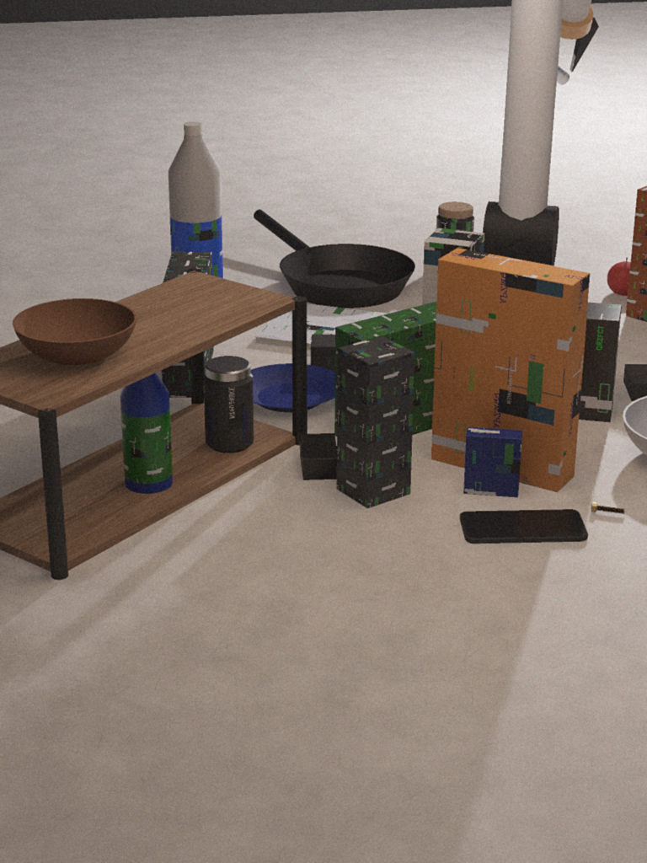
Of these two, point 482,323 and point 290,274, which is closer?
point 482,323

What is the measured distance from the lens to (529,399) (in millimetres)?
2049

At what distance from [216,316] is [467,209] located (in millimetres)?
880

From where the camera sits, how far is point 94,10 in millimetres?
5067

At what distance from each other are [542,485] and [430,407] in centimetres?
23.1

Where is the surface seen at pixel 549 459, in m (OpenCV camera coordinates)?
(0.297, 0.037, 2.066)

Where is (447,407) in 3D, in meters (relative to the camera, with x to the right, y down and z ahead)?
(0.167, -0.032, 2.121)

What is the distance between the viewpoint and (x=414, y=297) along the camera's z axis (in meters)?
2.749

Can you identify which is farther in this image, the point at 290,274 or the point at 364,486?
the point at 290,274

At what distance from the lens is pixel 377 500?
2.040 meters

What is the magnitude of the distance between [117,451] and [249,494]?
21.3 cm

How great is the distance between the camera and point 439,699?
5.410ft

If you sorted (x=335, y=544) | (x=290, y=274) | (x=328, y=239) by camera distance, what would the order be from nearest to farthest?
(x=335, y=544), (x=290, y=274), (x=328, y=239)

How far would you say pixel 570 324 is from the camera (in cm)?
197.9

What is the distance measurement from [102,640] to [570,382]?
0.694 metres

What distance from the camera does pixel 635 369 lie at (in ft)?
7.827

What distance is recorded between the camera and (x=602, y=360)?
7.355 ft
